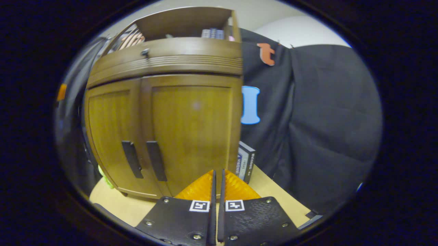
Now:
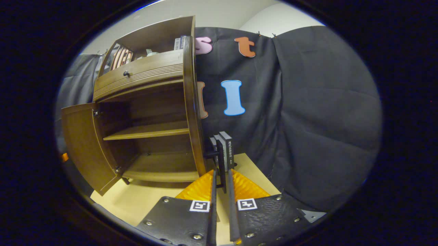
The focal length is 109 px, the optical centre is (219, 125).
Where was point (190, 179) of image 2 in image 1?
hidden
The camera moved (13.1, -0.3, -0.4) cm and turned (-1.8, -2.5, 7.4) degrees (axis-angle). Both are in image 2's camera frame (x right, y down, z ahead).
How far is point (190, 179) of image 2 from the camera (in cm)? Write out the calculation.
In image 1: hidden, so can't triangulate
Estimated depth ~ 40.6 cm
